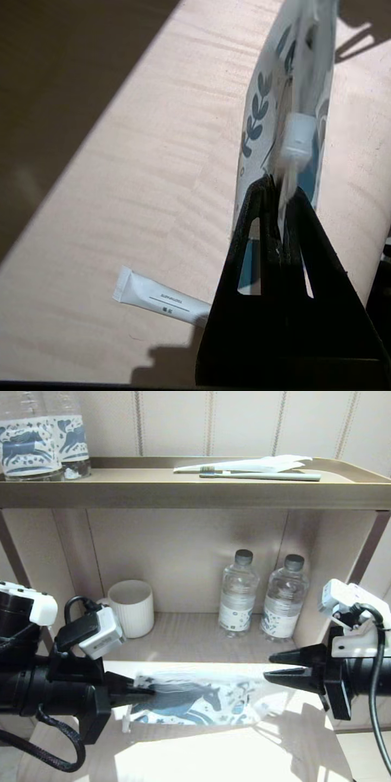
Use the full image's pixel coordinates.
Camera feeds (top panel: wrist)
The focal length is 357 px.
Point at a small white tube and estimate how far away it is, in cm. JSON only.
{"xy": [161, 300], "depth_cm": 18.9}
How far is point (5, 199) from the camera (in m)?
0.211
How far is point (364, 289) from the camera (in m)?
0.216
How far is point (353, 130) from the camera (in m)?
0.245
